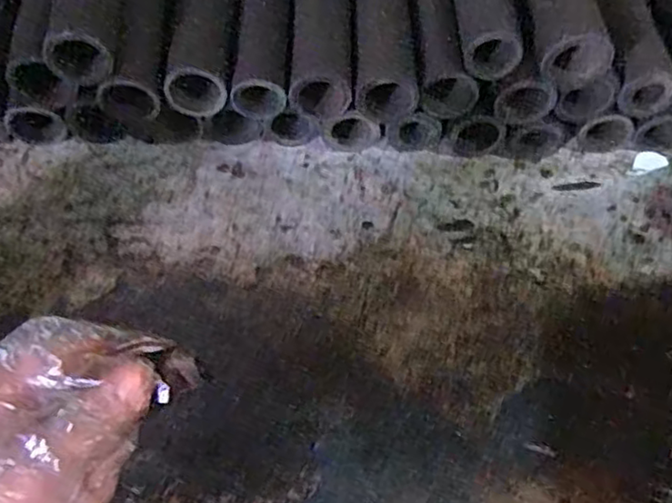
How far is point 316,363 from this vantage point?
50.0cm

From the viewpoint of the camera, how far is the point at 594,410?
0.479m

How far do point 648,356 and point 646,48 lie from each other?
0.899ft

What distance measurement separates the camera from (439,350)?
0.510 metres

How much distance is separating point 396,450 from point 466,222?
0.215 m

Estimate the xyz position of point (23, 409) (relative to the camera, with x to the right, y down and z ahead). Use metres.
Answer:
(-0.131, 0.066, 0.278)

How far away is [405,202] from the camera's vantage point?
1.949 ft

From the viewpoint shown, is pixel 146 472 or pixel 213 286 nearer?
pixel 146 472

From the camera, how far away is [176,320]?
1.692 feet

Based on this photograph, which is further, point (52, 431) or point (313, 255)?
point (313, 255)

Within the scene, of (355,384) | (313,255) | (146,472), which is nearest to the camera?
(146,472)

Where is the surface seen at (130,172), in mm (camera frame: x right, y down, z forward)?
(-187, -72, 607)

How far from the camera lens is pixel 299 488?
447mm

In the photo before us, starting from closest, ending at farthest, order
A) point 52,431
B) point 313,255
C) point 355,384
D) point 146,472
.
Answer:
point 52,431, point 146,472, point 355,384, point 313,255

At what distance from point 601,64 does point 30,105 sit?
0.499 meters

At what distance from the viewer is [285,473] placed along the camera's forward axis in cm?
45.2

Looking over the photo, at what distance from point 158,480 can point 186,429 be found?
39 mm

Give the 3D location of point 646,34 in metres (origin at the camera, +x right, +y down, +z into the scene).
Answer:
(0.279, -0.195, 0.591)

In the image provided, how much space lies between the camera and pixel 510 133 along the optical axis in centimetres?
60.6

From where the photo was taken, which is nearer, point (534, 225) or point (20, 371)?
point (20, 371)

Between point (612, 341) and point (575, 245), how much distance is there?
0.310 feet

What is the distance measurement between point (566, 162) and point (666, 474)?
28.6 centimetres

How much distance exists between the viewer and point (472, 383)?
0.493 meters
